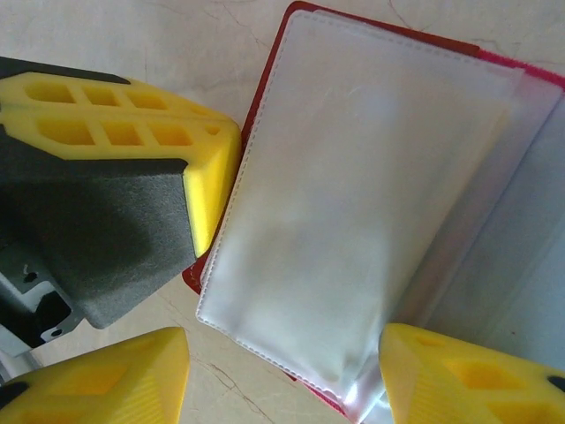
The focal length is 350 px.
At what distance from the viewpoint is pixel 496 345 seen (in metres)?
0.087

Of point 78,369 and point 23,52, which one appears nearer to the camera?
point 78,369

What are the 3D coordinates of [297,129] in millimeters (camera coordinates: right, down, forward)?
(5, -23, 94)

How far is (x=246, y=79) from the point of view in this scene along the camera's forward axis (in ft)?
0.395

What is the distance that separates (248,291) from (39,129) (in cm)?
6.8

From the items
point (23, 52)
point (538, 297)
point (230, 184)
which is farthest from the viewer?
point (23, 52)

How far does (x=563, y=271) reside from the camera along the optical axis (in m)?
0.080

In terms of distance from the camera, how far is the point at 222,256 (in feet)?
0.356

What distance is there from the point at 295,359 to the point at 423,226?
0.054 meters

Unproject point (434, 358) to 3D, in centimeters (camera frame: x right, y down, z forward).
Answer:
(3.2, 3.0, 7.0)

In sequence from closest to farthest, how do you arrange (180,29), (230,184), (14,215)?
(14,215), (230,184), (180,29)

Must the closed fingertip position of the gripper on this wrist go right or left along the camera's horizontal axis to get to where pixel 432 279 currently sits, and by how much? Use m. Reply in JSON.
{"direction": "right", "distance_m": 0.037}

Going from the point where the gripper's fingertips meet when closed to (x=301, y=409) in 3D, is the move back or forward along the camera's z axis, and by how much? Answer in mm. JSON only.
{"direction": "forward", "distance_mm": 23}

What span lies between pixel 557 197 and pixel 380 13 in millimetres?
66

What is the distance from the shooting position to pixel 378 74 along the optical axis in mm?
83

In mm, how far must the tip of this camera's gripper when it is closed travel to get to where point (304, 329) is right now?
10

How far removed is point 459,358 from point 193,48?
13.1 cm

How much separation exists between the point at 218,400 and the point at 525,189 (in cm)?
12.5

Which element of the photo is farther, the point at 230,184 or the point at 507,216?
the point at 230,184

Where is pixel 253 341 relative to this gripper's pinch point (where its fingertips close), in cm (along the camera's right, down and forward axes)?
(-0.9, 0.5, 1.7)

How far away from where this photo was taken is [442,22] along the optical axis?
0.090m

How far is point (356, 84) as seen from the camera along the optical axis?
0.086m

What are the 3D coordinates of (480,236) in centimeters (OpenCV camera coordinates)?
(5.2, 0.6, 8.8)

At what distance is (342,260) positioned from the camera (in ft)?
0.304

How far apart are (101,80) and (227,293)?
0.073 metres

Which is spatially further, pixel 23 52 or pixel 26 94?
pixel 23 52

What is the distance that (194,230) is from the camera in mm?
95
